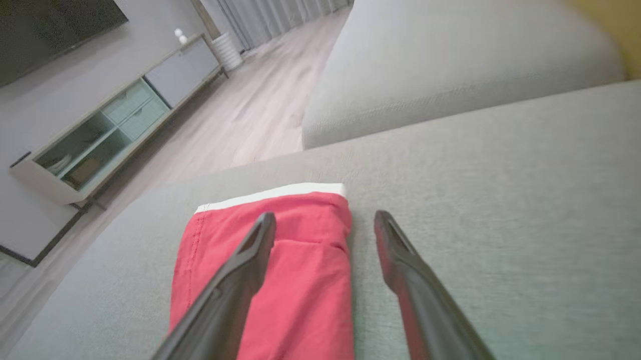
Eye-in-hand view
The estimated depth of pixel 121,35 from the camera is 208.5 cm.
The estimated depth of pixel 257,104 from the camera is 181.0 cm.
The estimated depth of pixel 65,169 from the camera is 156.9 cm.
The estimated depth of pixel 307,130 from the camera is 54.1 cm.
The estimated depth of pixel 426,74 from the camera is 43.4 cm.
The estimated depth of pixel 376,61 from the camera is 53.0 cm.
